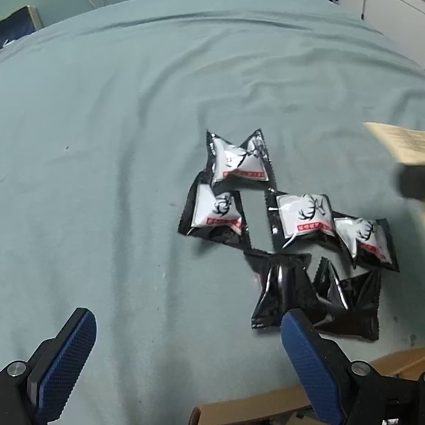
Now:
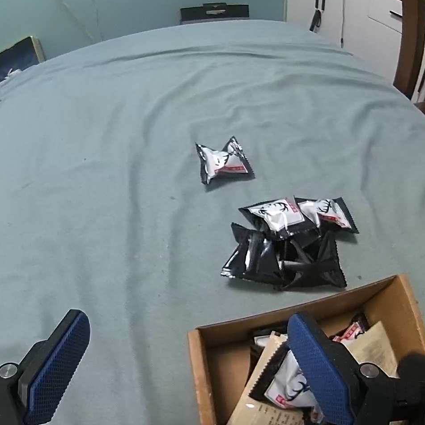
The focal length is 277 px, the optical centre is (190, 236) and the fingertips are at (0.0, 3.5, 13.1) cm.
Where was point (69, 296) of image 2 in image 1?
[43, 329]
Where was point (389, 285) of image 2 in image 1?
out of view
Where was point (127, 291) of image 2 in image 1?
[113, 331]
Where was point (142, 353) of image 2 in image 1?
[133, 410]
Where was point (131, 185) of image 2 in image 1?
[121, 182]
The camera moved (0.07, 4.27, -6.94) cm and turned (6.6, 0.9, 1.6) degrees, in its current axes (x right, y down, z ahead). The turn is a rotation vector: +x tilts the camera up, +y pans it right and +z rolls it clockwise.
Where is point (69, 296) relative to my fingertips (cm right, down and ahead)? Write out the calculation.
In image 1: (43, 329)
Lens distortion: too large to triangulate
Estimated depth ≈ 25.6 cm
Right of the camera ≈ -12.2 cm
Down from the camera ≈ 6.1 cm
From the fingertips = (right, down, depth) - fingertips = (-12.2, 6.1, 25.6) - (0.0, 3.5, 13.1) = (-12.2, 2.6, 12.5) cm
Between the fingers? no
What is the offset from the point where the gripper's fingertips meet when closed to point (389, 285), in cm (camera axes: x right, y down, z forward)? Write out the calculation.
In image 1: out of view, so can't triangulate
Estimated depth ≈ 18.0 cm
Right of the camera ≈ 16.2 cm
Down from the camera ≈ 4.0 cm
From the fingertips = (right, down, depth) - fingertips = (16.2, 4.0, 18.0) - (0.0, 3.5, 13.1) = (16.2, 0.5, 4.9) cm
Between the fingers? no
